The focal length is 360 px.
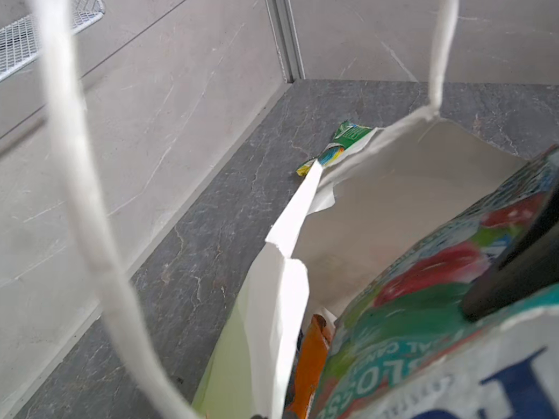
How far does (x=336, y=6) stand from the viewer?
2.343 ft

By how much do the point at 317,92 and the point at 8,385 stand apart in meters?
0.666

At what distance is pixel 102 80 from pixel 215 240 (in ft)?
0.813

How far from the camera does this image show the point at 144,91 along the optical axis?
0.537 meters

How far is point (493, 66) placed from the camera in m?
0.649

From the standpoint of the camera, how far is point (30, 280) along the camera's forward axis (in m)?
0.440

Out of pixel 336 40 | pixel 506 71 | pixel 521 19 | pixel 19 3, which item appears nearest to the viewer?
pixel 19 3

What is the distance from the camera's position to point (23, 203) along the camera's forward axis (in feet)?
1.388

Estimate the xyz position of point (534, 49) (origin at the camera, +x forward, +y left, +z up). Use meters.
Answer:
(0.603, -0.410, 0.239)

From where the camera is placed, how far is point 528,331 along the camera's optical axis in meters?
0.072

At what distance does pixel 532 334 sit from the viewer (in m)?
0.071

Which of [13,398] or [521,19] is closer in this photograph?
[13,398]

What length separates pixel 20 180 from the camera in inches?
16.44

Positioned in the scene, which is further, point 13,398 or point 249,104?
point 249,104

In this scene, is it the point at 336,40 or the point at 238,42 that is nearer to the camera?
the point at 238,42

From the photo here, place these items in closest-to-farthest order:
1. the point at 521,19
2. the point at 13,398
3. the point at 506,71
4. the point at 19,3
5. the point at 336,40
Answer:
the point at 19,3, the point at 13,398, the point at 521,19, the point at 506,71, the point at 336,40

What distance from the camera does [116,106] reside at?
19.86 inches

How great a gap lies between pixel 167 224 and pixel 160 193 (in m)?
0.049

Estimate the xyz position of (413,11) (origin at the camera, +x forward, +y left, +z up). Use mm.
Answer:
(656, -234, 321)

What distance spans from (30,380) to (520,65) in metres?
0.859

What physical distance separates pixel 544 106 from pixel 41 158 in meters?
0.680

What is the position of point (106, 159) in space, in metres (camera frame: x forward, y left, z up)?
(0.501, 0.239, 0.063)

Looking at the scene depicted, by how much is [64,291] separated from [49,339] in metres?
0.062
